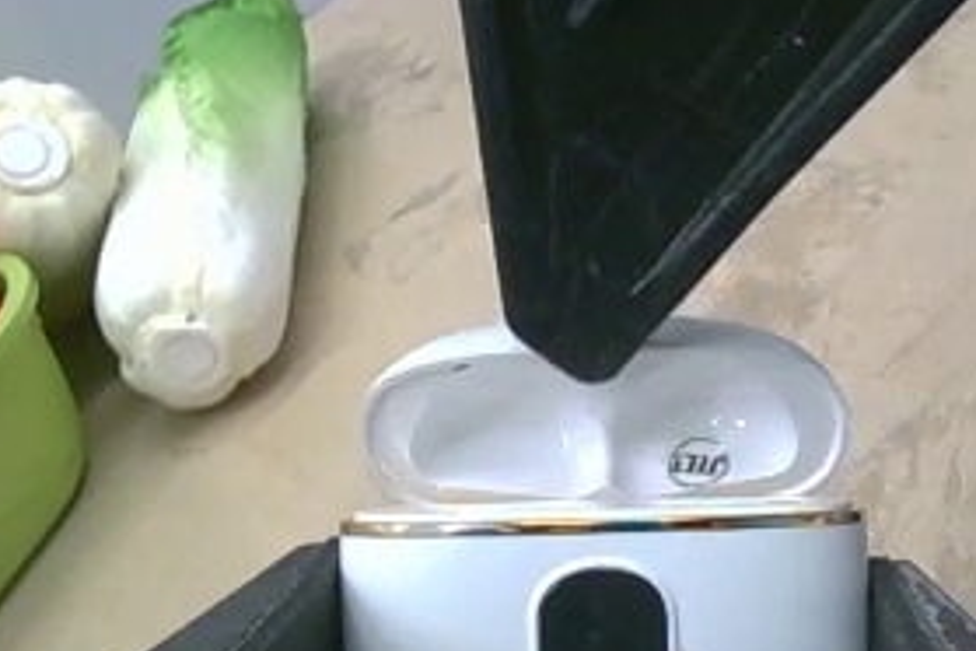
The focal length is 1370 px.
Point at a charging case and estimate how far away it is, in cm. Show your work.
Position in the image: (603, 589)
Endpoints: (340, 580), (865, 560)
Size in pixels = √((865 − 340)² + (580 − 560)²) = 525 px
Actual size ≈ 5.1 cm
Distance = focal length × actual size / size in pixels = 1370 × 5.1 / 525 = 13.3 cm
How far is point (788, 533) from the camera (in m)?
0.131
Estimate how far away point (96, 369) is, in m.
0.571
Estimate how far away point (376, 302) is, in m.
0.554
